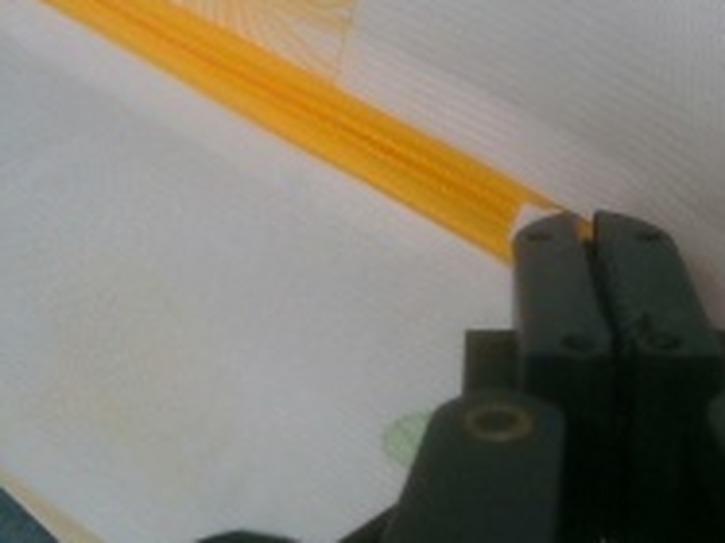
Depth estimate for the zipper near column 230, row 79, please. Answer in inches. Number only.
6.1
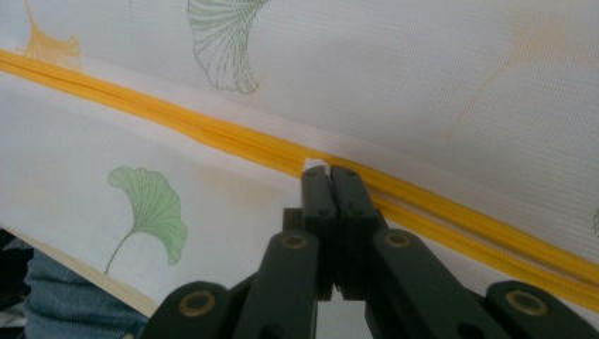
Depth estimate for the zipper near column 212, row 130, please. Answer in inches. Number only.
5.7
